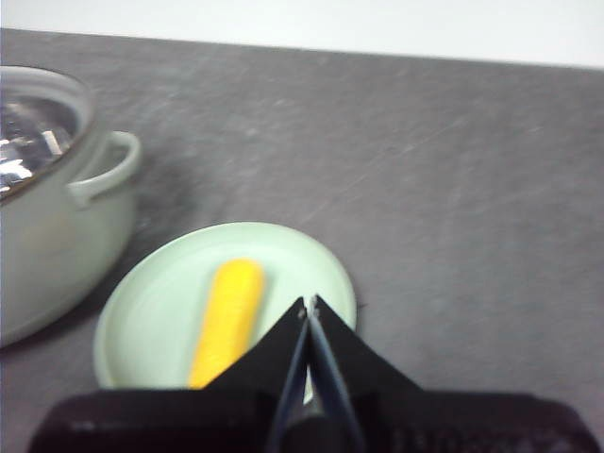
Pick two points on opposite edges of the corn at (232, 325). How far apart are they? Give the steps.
Physical span ≈ 3.9 cm
Edges: (203, 318), (252, 331)
Span in pixels = √((252 - 203)² + (331 - 318)²) = 51 px
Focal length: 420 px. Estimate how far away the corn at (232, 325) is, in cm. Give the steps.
Distance = focal length × physical span / span in pixels = 420 × 3.9 / 51 = 32.1 cm
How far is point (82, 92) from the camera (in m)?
0.369
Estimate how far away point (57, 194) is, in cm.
29.8
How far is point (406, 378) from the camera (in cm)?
8.2
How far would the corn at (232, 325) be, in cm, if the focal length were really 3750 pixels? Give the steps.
Distance = focal length × physical span / span in pixels = 3750 × 3.9 / 51 = 286.8 cm
